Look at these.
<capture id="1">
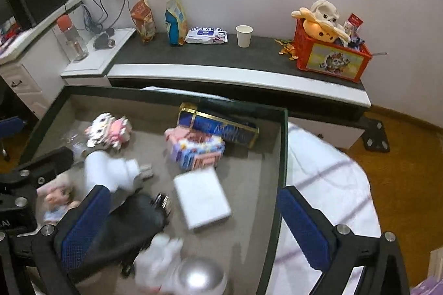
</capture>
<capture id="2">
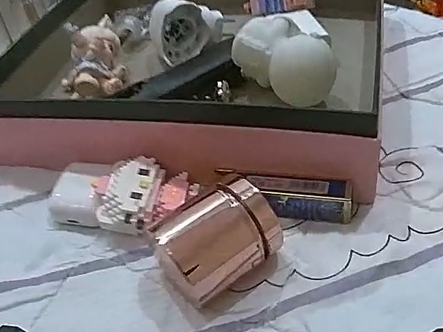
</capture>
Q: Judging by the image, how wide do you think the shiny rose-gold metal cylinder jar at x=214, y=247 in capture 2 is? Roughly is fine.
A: 2 inches
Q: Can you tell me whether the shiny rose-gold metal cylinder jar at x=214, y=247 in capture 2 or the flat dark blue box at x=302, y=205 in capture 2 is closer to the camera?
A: the shiny rose-gold metal cylinder jar
